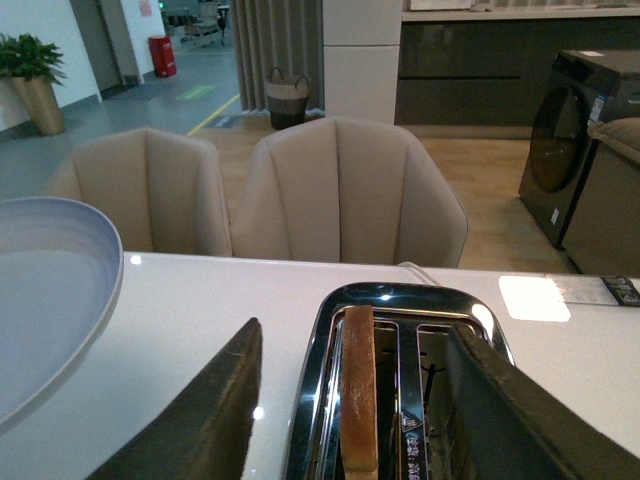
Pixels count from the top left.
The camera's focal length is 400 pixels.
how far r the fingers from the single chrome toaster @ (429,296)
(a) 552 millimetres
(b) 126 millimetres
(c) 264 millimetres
(c) 264 millimetres
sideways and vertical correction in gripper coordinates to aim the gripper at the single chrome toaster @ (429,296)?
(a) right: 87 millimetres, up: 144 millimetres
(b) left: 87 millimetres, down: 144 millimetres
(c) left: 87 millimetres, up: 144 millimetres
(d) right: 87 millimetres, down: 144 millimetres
(d) right: 87 millimetres, down: 144 millimetres
